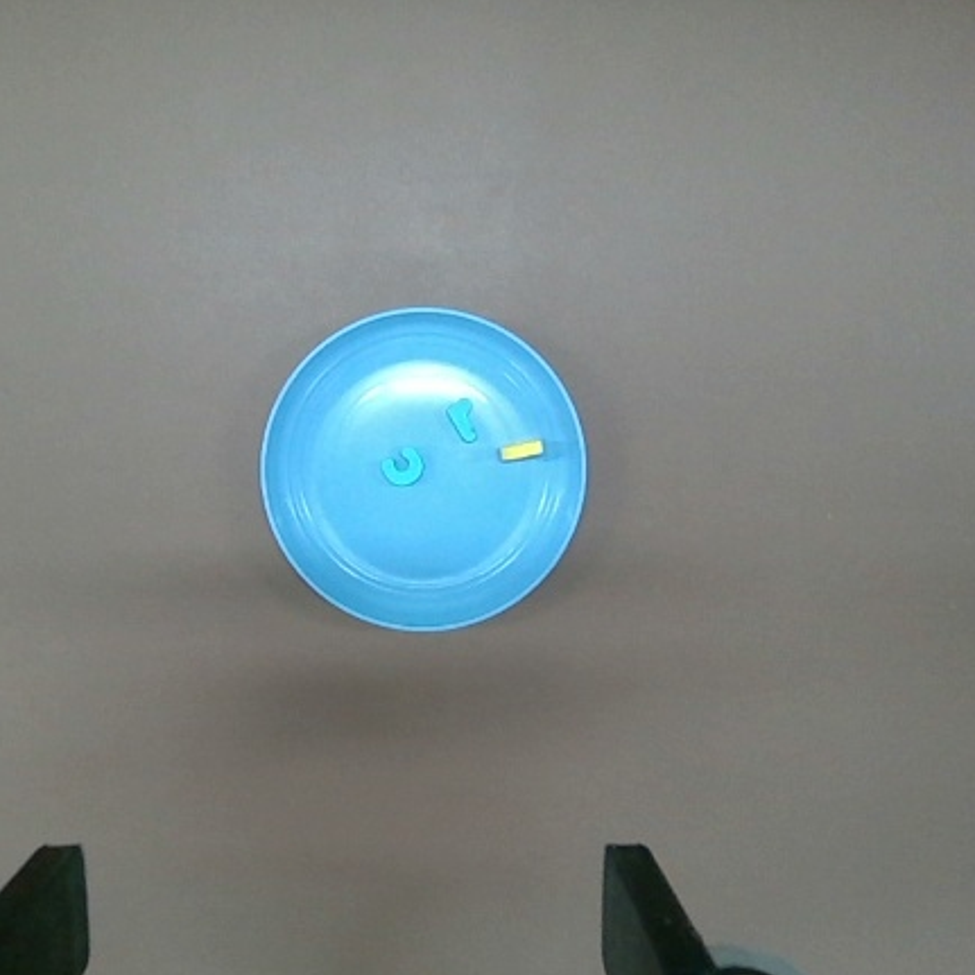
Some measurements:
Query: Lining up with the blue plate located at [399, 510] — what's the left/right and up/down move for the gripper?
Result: 0.007 m to the right, 0.042 m up
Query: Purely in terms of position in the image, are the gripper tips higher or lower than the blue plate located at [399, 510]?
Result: Lower
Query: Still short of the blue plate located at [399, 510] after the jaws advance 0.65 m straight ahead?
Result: No
